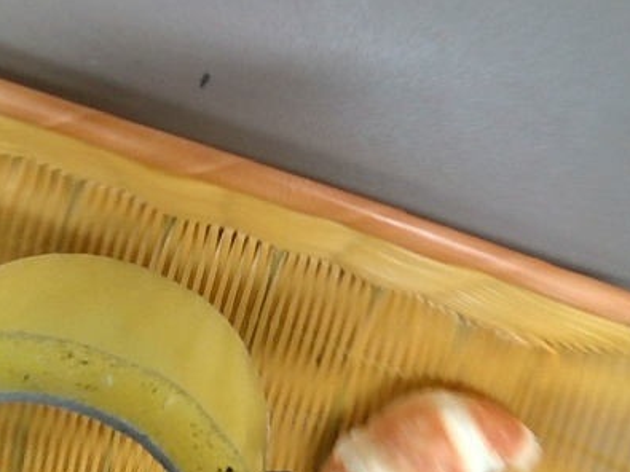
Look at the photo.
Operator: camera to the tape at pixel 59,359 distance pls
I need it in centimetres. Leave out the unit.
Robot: 12
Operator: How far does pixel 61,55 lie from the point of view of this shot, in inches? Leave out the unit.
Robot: 9
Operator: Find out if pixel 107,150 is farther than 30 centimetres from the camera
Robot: No
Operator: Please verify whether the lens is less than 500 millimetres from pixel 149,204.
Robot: Yes
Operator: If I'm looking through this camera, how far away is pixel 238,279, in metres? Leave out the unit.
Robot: 0.25
